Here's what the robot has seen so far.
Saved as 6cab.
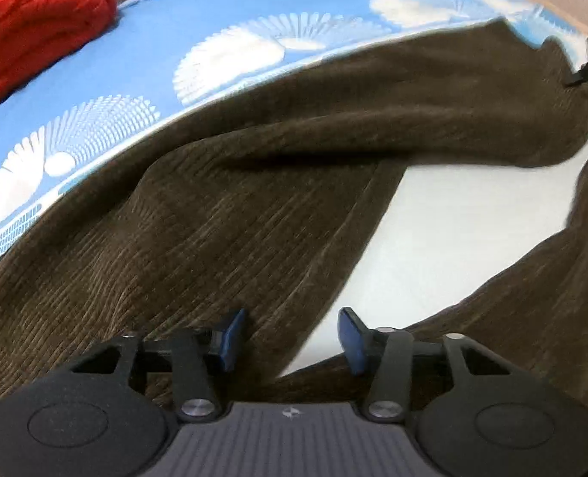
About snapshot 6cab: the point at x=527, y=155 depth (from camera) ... 9 in
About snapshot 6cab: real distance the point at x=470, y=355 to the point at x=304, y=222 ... 5 in
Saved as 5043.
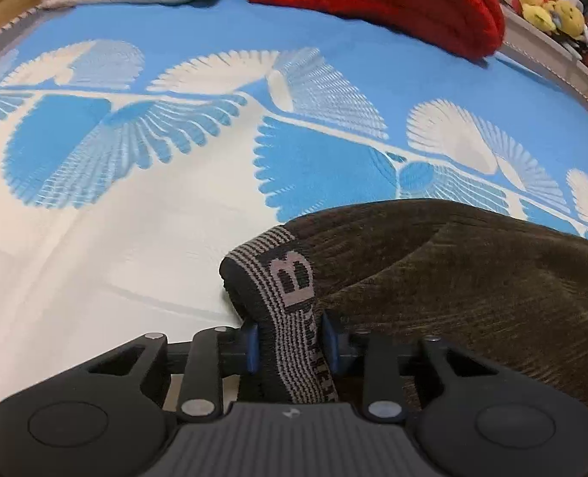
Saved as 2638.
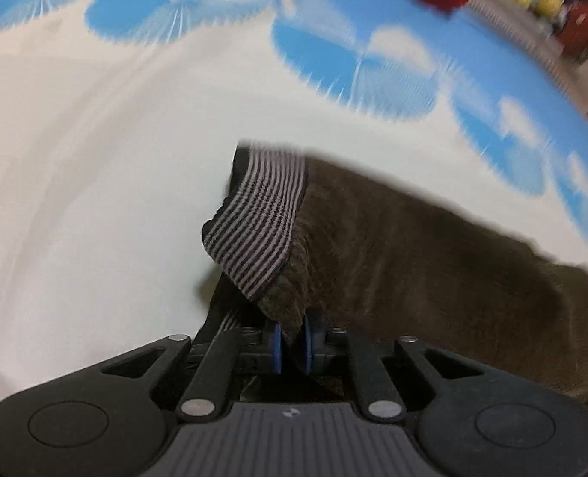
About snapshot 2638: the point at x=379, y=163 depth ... 13 in
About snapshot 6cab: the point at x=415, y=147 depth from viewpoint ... 9 in
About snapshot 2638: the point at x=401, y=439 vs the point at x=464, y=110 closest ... the point at x=401, y=439
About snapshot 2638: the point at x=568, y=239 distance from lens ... 17 in
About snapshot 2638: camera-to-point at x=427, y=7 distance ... 26 in
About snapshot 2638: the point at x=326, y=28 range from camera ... 16 in
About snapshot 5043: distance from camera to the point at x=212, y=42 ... 16 in
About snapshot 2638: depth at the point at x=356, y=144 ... 13 in
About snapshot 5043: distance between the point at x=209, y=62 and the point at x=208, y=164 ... 8 in
